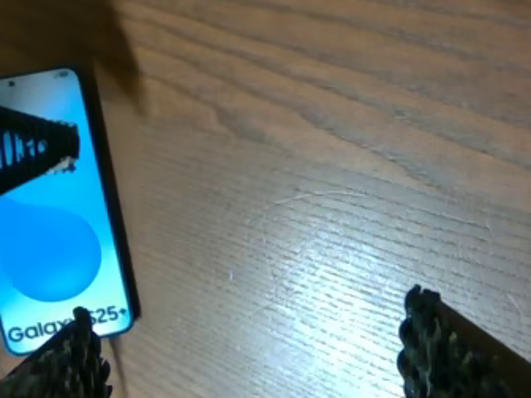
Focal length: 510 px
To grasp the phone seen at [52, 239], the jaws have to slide left.
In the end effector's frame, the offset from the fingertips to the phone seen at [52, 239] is 104 mm left, 87 mm down and 173 mm forward.
